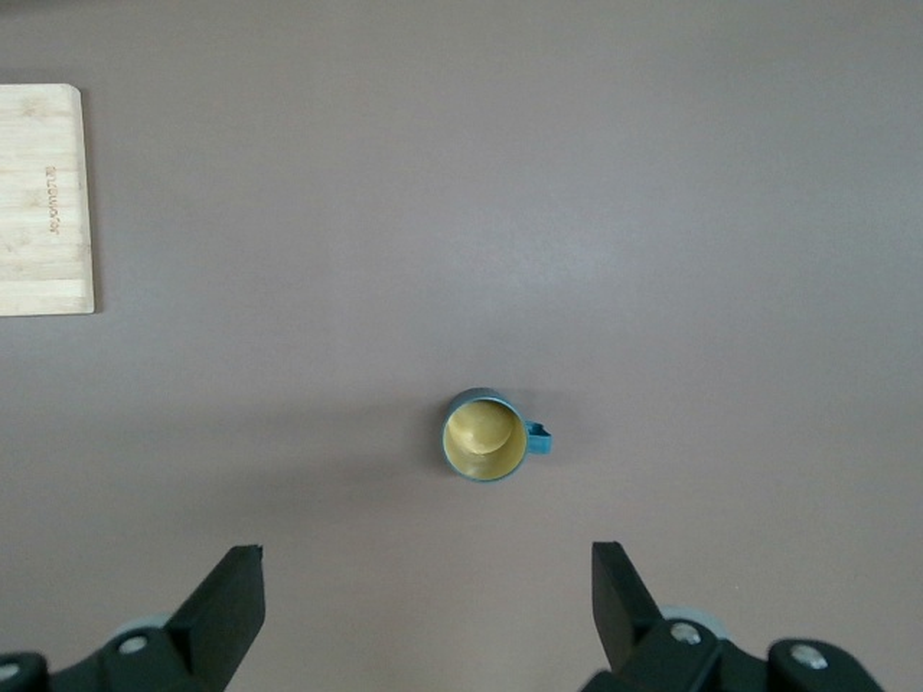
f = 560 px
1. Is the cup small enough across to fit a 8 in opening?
yes
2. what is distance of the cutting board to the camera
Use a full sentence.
From the lens, the cutting board is about 23.4 in away.
